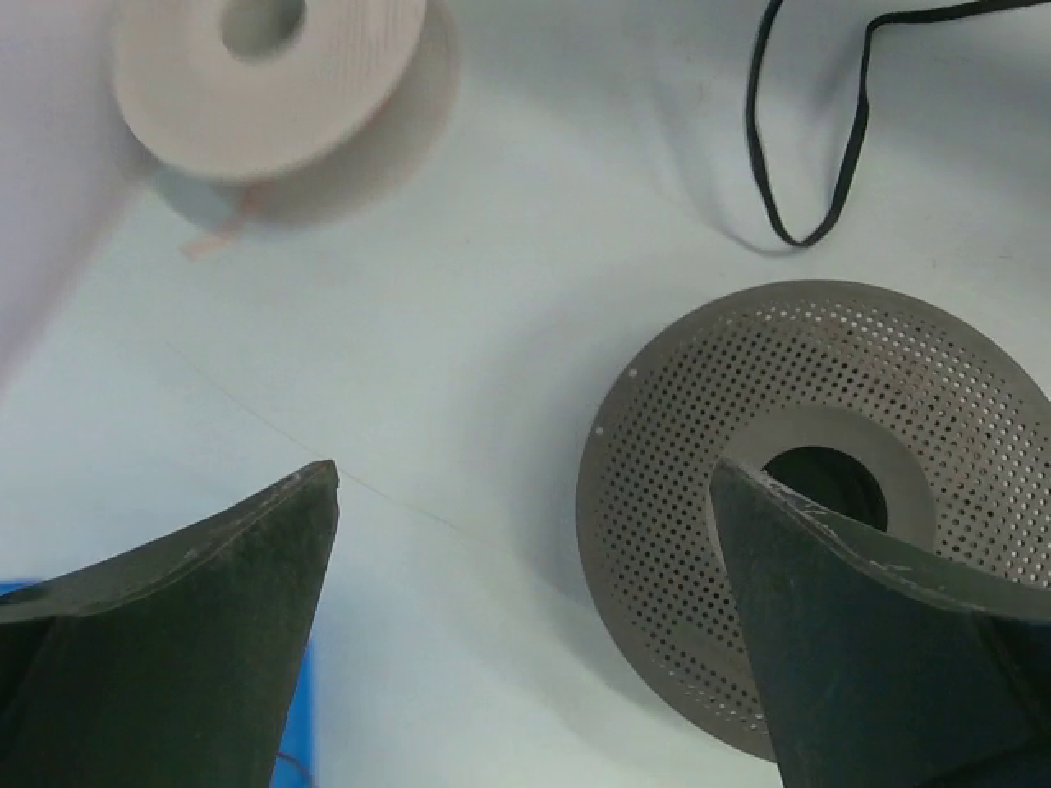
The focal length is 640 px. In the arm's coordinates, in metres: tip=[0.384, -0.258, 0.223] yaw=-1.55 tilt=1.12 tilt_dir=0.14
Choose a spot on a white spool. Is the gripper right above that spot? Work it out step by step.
White spool: at (238, 89)
Going straight down, the gripper lands at: (608, 508)
Offset right in the image ≈ -0.199 m
Offset up in the image ≈ 0.238 m
Image right, in the arm's axes = (cos(yaw), sin(yaw)) = (cos(-1.55), sin(-1.55)) = (0.021, -1.000)
Image up, in the arm's axes = (-sin(yaw), cos(yaw)) = (1.000, 0.021)
Move = offset right * image right + offset up * image up = -0.199 * (0.021, -1.000) + 0.238 * (1.000, 0.021) = (0.234, 0.204) m
New position = tip + move = (0.384, -0.258) + (0.234, 0.204) = (0.618, -0.054) m
Distance to move = sqrt(0.234^2 + 0.204^2) = 0.310 m
Lined up (within 0.02 m)? 0.310 >= 0.02, so no
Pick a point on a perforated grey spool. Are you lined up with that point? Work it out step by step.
Perforated grey spool: at (862, 370)
Going straight down, the gripper lands at: (608, 508)
Offset right in the image ≈ 0.108 m
Offset up in the image ≈ 0.054 m
Image right, in the arm's axes = (cos(yaw), sin(yaw)) = (cos(-1.55), sin(-1.55)) = (0.021, -1.000)
Image up, in the arm's axes = (-sin(yaw), cos(yaw)) = (1.000, 0.021)
Move = offset right * image right + offset up * image up = 0.108 * (0.021, -1.000) + 0.054 * (1.000, 0.021) = (0.056, -0.107) m
New position = tip + move = (0.384, -0.258) + (0.056, -0.107) = (0.440, -0.365) m
Distance to move = sqrt(0.056^2 + (-0.107)^2) = 0.121 m
Lined up (within 0.02 m)? 0.121 >= 0.02, so no
